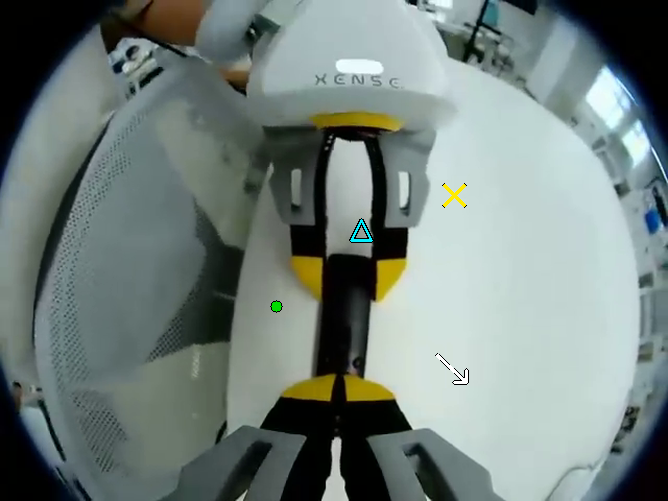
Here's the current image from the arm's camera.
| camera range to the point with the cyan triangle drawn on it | 200 mm |
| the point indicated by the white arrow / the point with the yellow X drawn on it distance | 194 mm |
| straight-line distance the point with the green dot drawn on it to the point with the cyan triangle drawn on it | 102 mm |
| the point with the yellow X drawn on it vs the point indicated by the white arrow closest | the point indicated by the white arrow |
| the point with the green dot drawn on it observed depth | 183 mm |
